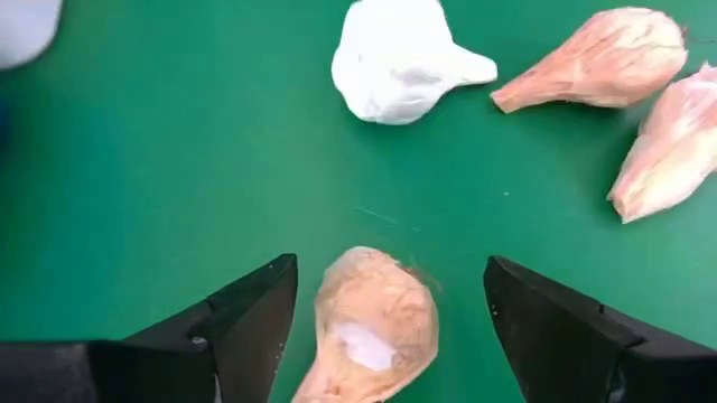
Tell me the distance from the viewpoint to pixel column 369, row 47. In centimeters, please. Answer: Close to 14.3 centimeters.
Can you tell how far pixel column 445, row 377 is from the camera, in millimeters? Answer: Estimated at 133 millimeters.
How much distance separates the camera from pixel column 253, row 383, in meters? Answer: Around 0.073 meters.
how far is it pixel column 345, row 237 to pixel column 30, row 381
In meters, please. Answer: About 0.120 meters.
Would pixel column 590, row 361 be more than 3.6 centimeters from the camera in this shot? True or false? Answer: True.
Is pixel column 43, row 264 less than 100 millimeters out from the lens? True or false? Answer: False.
